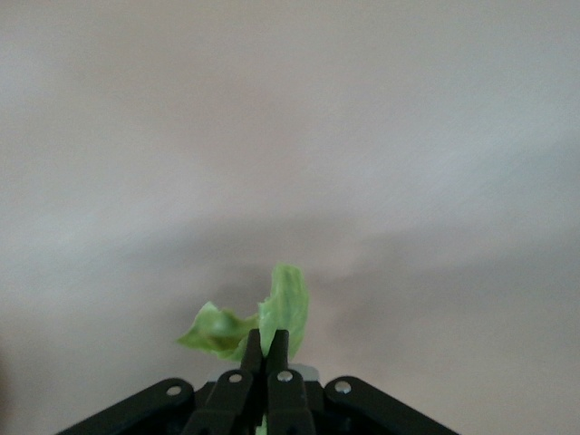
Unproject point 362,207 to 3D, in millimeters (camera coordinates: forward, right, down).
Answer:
(254, 51, -9)

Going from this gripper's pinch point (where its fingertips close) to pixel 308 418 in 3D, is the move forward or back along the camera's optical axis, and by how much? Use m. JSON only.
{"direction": "back", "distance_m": 0.074}

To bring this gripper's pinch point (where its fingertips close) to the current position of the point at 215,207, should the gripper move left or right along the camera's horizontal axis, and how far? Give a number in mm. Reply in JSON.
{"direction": "left", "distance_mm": 47}

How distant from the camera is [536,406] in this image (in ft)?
0.814

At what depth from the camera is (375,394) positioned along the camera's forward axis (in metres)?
0.105

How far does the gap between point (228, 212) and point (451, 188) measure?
162 millimetres

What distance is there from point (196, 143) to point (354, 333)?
18.4cm

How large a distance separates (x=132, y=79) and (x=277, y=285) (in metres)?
0.205

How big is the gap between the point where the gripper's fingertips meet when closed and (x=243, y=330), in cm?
1.4

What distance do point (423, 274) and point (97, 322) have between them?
0.837ft

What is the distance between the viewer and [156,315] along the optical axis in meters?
0.273

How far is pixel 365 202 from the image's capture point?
254mm

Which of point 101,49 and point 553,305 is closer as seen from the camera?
point 553,305

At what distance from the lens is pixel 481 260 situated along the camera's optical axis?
0.811 feet

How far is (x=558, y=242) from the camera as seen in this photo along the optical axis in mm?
242

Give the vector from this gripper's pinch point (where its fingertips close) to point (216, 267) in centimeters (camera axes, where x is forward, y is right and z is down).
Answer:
(10.3, -4.7, -2.3)

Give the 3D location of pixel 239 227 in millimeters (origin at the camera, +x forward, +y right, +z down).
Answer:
(264, -39, 6)

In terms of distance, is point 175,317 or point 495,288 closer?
point 495,288

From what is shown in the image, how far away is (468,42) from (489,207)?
11.6 centimetres

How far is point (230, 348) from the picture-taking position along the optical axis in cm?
16.6

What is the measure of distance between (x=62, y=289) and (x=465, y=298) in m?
0.310

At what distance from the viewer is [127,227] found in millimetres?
272

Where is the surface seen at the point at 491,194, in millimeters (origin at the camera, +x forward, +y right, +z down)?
(245, 140, -17)

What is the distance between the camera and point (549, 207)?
0.241m
